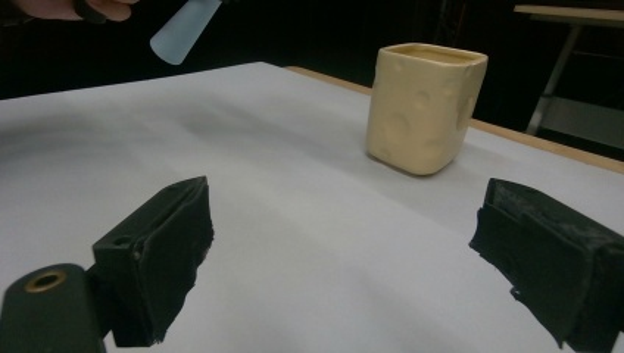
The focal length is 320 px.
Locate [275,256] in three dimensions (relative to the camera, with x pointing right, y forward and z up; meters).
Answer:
(-0.024, 0.221, -0.056)

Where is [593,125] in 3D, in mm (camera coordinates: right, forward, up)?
(1250, 1406, 223)

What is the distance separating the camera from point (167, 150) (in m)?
0.343

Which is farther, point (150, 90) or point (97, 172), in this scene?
point (150, 90)

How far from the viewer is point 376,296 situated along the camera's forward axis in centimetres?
19.6

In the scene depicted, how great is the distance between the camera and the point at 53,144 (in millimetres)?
344

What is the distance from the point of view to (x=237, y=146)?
1.178 feet

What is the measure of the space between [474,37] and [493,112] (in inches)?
14.64

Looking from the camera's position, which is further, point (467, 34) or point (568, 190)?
point (467, 34)

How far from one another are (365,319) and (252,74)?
0.543m

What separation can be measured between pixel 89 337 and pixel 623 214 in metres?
0.386

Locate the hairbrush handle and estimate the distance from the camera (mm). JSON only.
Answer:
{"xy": [181, 30], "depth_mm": 272}

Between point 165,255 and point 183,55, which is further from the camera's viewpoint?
point 183,55

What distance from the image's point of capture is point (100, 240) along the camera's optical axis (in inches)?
2.45

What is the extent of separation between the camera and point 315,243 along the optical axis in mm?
232

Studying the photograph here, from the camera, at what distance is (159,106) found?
1.485 ft

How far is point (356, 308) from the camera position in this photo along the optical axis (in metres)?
0.188

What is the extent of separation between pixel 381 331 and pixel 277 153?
0.217m

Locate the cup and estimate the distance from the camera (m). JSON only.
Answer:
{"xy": [423, 108], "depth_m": 0.281}
